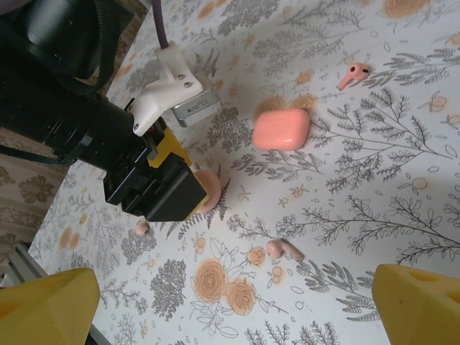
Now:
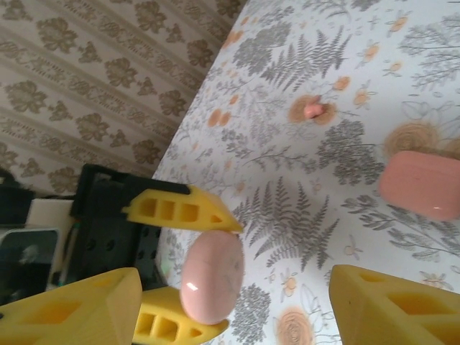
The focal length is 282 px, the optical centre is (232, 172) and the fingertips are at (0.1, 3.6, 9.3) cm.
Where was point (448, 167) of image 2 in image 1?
[291, 113]
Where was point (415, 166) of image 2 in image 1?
[271, 118]
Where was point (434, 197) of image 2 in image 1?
[286, 134]
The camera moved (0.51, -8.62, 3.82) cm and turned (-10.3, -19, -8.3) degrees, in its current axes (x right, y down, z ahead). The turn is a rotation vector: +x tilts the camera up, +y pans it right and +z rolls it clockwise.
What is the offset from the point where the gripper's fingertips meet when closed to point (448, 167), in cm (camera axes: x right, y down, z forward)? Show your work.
In image 1: (291, 113)
Lens distortion: small
Corrected for the turn = (291, 113) rotated by (10.3, 19, 8.3) degrees = (422, 63)
Shift in y = 63 − 167 = -104 px
Pixels from centre = 63 − 172 = -109 px
Depth = (focal length × move down − pixels from centre × move ahead) ÷ shift = (282 × (-8.62) − (-109) × 3.82) ÷ (-104) = (-2430.84 − (-416.38)) ÷ (-104) = -2014.46 ÷ (-104) = 19.4 cm
Right of the camera ≈ 15.1 cm
Down from the camera ≈ -0.3 cm
From the fingertips = (right, down, depth) − fingertips = (15.1, -0.3, 19.4) − (0.1, 3.6, 9.3) = (15.0, -3.9, 10.1) cm
Is that point where the fingertips would close? no
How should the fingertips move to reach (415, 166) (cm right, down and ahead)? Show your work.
In image 1: (271, 118)
Lens distortion: small
Corrected for the turn = (271, 118) rotated by (10.3, 19, 8.3) degrees = (394, 68)
Shift in y = 68 − 166 = -98 px
Pixels from centre = 68 − 172 = -104 px
Depth = (focal length × move down − pixels from centre × move ahead) ÷ shift = (282 × (-8.62) − (-104) × 3.82) ÷ (-98) = (-2430.84 − (-397.28)) ÷ (-98) = -2033.56 ÷ (-98) = 20.8 cm
Right of the camera ≈ 13.7 cm
Down from the camera ≈ -0.4 cm
From the fingertips = (right, down, depth) − fingertips = (13.7, -0.4, 20.8) − (0.1, 3.6, 9.3) = (13.6, -4.0, 11.5) cm
Is that point where the fingertips would close? no
